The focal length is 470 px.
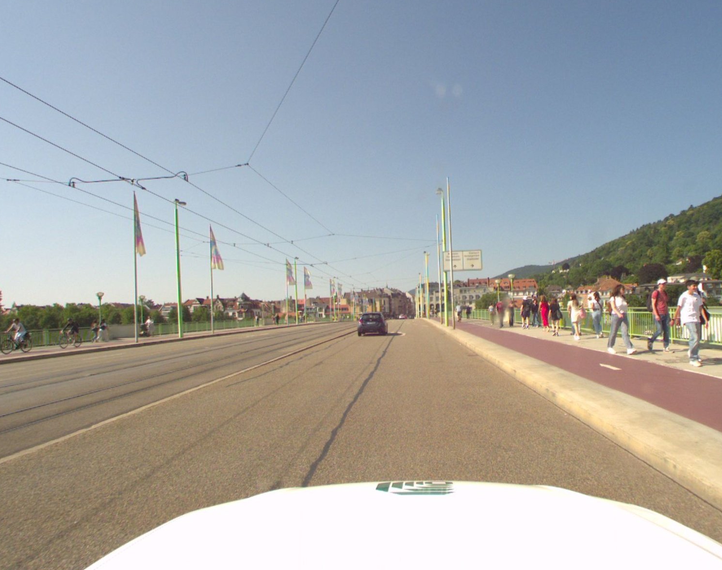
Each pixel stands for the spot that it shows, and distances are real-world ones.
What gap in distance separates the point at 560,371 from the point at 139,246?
3054cm

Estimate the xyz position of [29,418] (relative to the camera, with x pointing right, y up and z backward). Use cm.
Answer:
(-491, -198, -753)

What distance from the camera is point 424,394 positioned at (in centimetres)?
807

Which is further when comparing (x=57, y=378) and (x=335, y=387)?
(x=57, y=378)

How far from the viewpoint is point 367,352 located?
53.6 feet

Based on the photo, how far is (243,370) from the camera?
12373 mm

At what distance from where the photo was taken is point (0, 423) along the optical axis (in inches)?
285

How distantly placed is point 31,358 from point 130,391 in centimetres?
1702

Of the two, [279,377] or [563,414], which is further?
[279,377]

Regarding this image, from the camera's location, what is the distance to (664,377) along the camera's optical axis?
7306 mm

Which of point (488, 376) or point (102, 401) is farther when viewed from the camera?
point (488, 376)

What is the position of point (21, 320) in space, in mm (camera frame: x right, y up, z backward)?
(-17323, -1839, -26194)

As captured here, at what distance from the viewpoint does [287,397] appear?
831 cm

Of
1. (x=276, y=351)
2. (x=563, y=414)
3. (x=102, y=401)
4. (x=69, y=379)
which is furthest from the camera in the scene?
(x=276, y=351)

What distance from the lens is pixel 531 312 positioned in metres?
24.9

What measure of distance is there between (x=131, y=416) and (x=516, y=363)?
7.54 m

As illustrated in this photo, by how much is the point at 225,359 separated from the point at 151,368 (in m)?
2.28

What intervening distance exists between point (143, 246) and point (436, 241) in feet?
68.8

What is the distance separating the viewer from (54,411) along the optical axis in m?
7.98

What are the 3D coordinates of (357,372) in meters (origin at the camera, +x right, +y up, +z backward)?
(-0.03, -2.07, -11.35)

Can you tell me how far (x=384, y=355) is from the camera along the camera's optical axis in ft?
50.2

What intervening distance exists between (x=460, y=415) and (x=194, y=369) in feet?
28.7

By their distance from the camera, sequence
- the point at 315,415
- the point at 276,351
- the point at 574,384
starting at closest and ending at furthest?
1. the point at 315,415
2. the point at 574,384
3. the point at 276,351
